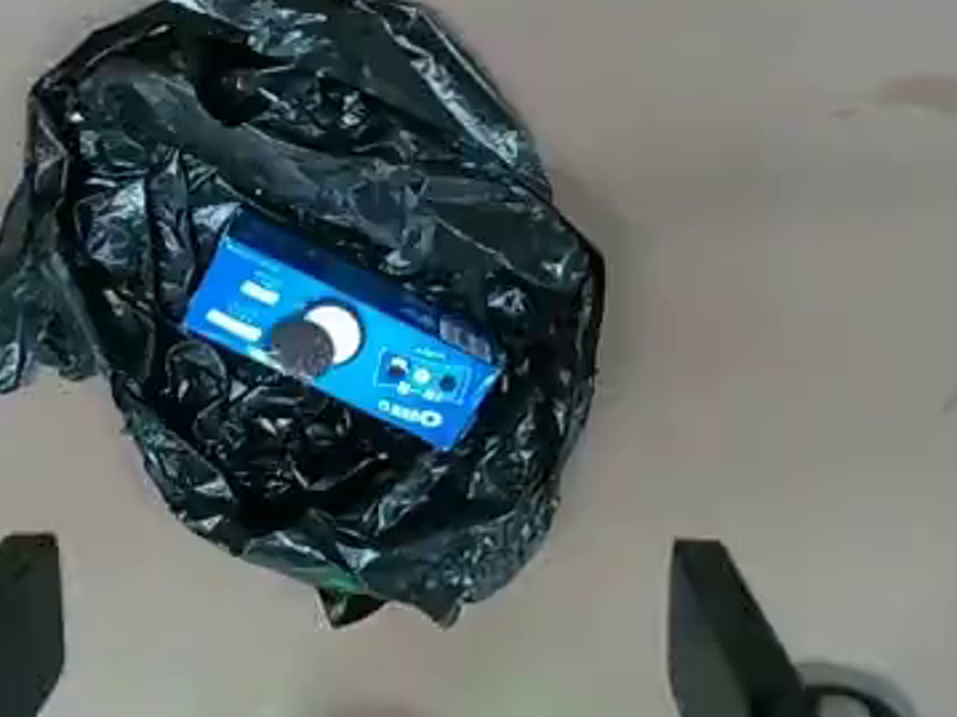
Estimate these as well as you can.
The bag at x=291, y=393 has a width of 369 mm.
